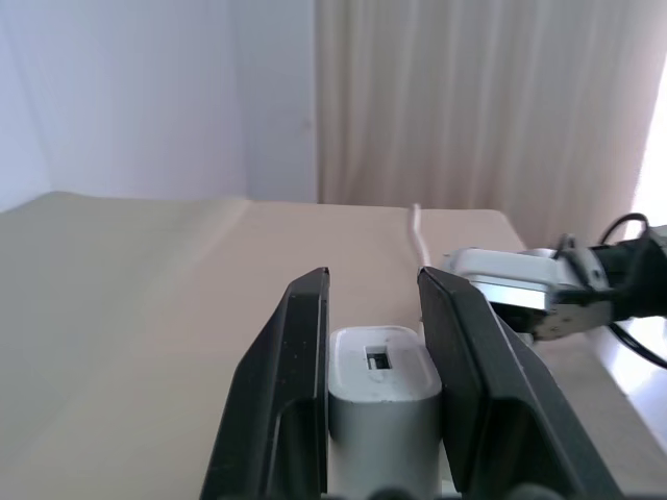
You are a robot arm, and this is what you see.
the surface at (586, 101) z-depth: 111.1 cm
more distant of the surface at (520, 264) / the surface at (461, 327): the surface at (520, 264)
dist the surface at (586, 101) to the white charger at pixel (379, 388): 131.9 cm
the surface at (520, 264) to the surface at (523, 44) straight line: 114.7 cm
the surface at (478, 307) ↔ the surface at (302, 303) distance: 3.3 cm
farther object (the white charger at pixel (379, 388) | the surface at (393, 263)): the surface at (393, 263)
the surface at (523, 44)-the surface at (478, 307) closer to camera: the surface at (478, 307)
